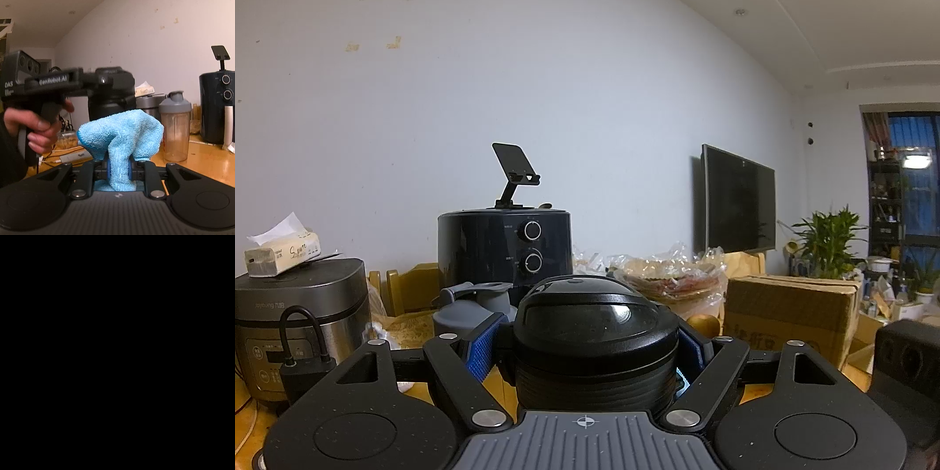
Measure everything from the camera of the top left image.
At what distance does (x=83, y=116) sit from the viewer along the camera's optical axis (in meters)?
1.894

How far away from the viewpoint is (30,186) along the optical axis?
0.166 ft

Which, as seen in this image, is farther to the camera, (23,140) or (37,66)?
(37,66)

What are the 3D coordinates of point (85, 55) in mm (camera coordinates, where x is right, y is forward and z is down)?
(-450, 1695, -863)

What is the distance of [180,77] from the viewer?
2.976 ft

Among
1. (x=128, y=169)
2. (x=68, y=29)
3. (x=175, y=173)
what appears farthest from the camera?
(x=68, y=29)

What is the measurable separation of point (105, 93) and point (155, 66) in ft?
3.341

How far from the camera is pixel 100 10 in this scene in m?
1.356

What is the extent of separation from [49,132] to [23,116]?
0.048 metres

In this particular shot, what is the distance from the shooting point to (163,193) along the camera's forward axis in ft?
0.177

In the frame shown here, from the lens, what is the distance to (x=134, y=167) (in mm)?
93

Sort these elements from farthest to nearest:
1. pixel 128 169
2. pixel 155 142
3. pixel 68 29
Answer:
pixel 68 29 → pixel 155 142 → pixel 128 169

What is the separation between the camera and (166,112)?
0.335 m

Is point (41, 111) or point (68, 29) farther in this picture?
point (68, 29)

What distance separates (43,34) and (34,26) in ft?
1.072

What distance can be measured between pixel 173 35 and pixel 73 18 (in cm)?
162.0

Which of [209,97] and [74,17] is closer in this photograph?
[209,97]

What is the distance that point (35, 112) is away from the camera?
0.564ft

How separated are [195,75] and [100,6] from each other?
1517 mm

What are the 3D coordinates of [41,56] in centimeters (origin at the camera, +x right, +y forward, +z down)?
(-158.8, 227.4, -128.8)

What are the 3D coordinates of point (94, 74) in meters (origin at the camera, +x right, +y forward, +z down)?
(-0.025, 0.138, -0.047)

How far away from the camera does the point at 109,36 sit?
132.9 centimetres

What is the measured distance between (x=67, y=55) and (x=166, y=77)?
180.5 centimetres
